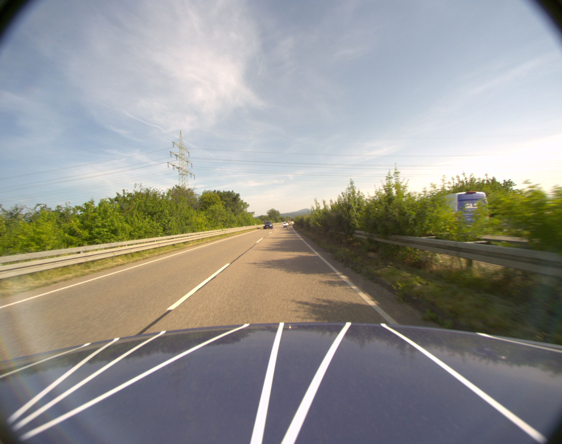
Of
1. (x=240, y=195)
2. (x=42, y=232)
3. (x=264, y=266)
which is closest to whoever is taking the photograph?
(x=264, y=266)

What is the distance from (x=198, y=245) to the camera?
14.8 m

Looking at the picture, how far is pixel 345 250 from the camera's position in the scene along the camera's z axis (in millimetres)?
9283

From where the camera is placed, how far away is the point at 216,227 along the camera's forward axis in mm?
35042

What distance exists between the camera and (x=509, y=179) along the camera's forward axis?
101 ft

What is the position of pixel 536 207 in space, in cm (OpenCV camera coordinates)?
(339, -22, 263)

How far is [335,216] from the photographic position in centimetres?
1058

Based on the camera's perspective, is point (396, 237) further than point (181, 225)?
No

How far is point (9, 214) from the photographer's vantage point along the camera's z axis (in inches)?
654

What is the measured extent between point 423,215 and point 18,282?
427 inches

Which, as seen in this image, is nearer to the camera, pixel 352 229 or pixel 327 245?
pixel 352 229

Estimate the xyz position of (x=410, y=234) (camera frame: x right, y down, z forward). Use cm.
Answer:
(341, 28, 524)

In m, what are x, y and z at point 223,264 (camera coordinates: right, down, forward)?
(-2.40, 1.67, 8.12)

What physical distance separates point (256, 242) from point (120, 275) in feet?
34.6

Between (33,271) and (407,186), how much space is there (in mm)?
11189

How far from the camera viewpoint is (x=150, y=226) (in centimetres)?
1567

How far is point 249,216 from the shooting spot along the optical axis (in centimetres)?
5788

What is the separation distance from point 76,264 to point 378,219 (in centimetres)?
992

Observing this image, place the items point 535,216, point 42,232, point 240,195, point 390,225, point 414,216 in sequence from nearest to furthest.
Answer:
point 535,216
point 414,216
point 390,225
point 42,232
point 240,195

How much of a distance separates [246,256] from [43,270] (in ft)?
21.8

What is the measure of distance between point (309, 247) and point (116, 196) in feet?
103

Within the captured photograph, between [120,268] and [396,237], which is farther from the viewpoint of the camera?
[120,268]

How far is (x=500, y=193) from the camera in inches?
397
